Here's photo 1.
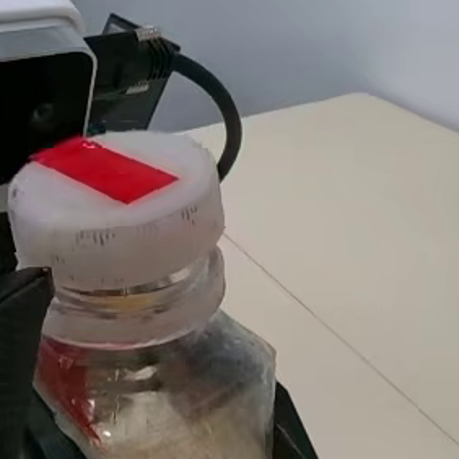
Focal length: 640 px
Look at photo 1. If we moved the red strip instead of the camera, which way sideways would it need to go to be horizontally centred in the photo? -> right
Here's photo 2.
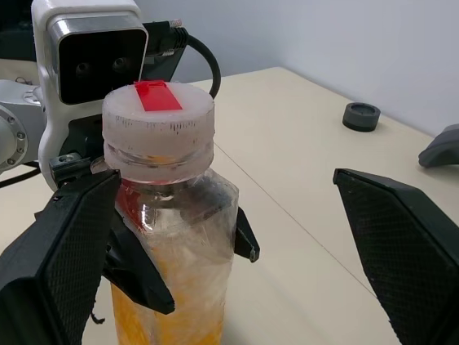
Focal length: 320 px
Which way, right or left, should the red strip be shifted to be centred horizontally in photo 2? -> right
